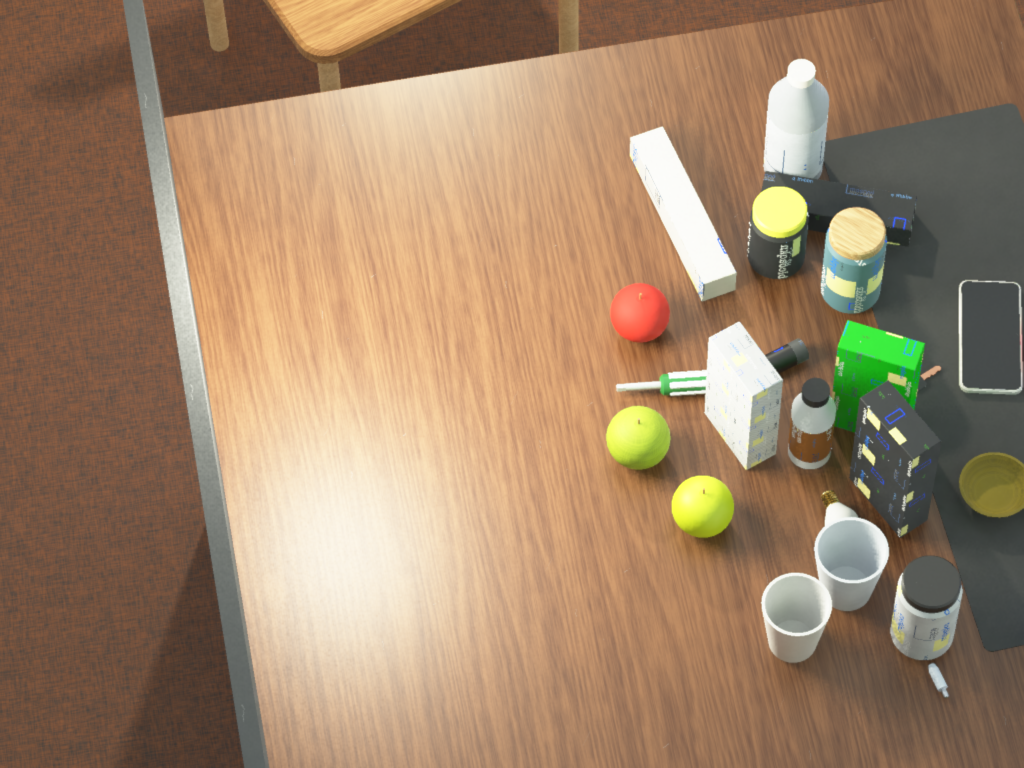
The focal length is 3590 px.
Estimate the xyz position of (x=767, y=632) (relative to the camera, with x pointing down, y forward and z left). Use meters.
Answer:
(0.262, 3.780, -0.269)

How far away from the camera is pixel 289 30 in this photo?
481.8 cm

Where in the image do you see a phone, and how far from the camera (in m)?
[990, 337], 3.992 m

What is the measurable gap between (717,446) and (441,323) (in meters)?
0.345

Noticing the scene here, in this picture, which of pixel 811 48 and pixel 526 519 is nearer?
pixel 526 519

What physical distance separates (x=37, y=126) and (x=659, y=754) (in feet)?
6.292

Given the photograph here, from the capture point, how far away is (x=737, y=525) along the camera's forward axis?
3893 mm

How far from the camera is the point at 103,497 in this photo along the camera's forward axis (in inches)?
196.30

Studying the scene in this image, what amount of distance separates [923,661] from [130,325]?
168.4cm

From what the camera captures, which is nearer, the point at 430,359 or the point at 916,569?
the point at 916,569

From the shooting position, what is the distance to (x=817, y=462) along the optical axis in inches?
154.12

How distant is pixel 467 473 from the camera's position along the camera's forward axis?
12.897 feet

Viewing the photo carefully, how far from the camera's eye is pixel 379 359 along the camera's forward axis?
13.139 ft

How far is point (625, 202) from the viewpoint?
161.48 inches

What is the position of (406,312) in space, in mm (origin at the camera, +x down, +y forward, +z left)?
(-80, 4034, 119)

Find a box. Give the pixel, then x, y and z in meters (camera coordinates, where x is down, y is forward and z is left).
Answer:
(872, 368), at (-0.016, 3.815, -0.383)

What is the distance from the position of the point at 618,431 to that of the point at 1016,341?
0.468 m

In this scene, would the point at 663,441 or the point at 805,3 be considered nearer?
the point at 663,441

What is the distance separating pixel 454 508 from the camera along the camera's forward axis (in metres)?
3.910
